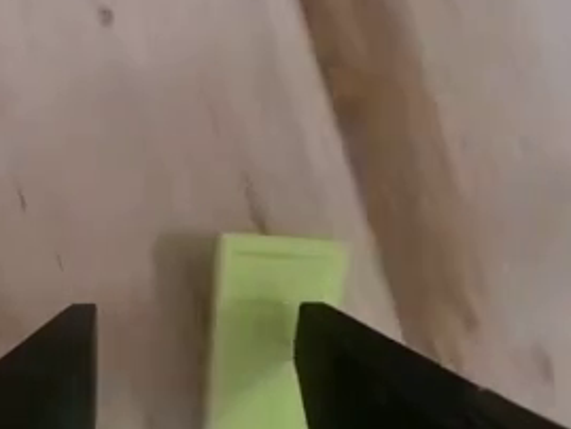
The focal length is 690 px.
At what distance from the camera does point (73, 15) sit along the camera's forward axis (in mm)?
107

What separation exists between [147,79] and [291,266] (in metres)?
0.039

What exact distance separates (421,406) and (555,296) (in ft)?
0.202

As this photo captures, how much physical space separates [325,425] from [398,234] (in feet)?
0.125

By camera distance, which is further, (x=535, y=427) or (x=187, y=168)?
(x=187, y=168)

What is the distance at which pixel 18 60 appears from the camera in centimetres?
10.7

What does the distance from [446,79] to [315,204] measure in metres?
0.029

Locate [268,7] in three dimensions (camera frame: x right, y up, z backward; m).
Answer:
(-0.003, 0.034, -0.113)

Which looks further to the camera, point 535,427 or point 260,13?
point 260,13

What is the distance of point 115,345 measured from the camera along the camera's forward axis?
0.115 m

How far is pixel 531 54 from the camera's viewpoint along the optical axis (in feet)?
0.398

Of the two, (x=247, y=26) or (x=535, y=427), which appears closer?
(x=535, y=427)

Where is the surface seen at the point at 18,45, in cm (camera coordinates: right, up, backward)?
(-4.4, 2.8, -10.6)

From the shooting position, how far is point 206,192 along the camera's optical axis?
11.5 centimetres

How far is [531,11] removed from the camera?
12.0cm

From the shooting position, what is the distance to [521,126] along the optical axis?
0.122 m

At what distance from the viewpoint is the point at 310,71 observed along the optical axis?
0.115m

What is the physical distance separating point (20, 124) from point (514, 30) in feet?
0.269

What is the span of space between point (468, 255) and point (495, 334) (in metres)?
0.015

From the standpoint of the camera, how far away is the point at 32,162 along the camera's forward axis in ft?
0.357

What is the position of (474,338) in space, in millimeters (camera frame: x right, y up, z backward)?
(31, -21, -126)
